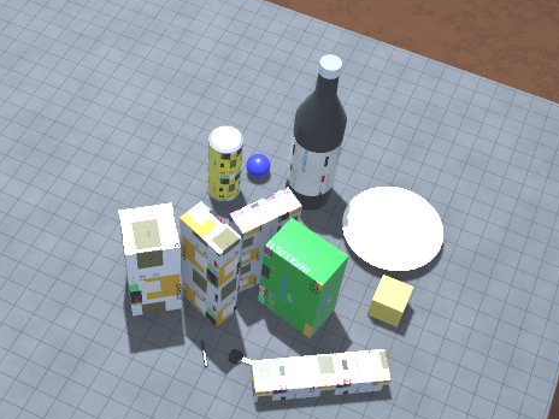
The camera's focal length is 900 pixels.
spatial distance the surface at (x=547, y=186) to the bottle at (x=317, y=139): 0.45 m
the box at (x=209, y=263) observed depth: 1.19 m
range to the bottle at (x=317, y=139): 1.30 m
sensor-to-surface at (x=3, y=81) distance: 1.56 m
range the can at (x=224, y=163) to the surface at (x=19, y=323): 0.39 m
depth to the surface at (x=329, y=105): 1.27 m
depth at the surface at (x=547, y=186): 1.52 m
